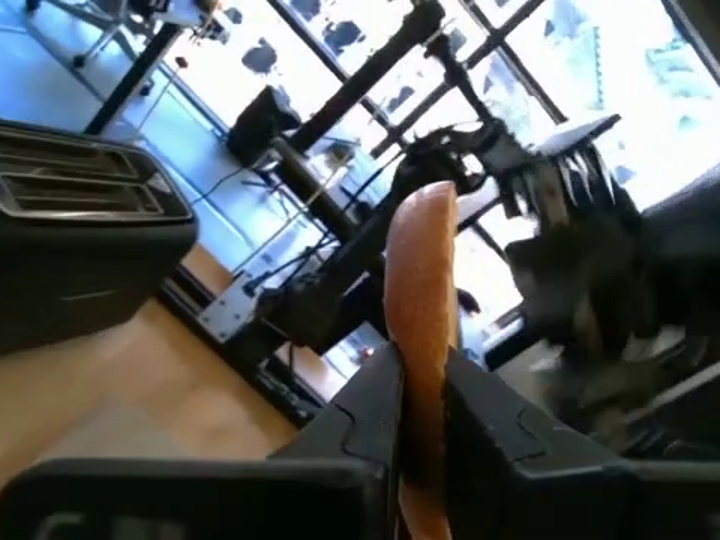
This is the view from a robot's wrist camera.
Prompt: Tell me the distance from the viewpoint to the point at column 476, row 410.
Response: From the viewpoint of this photo, the point at column 476, row 410 is 7.2 cm away.

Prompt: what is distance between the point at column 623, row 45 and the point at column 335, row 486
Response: distance from the point at column 623, row 45 to the point at column 335, row 486 is roughly 377.0 cm

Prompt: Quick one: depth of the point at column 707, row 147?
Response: The distance between the lens and the point at column 707, row 147 is 321.5 cm.

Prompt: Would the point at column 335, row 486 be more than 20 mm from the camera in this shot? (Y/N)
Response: Y

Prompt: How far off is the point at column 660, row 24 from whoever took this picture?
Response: Looking through the camera, the point at column 660, row 24 is about 298.9 cm away.

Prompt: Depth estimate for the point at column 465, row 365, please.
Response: The point at column 465, row 365 sits 9.1 cm from the camera.

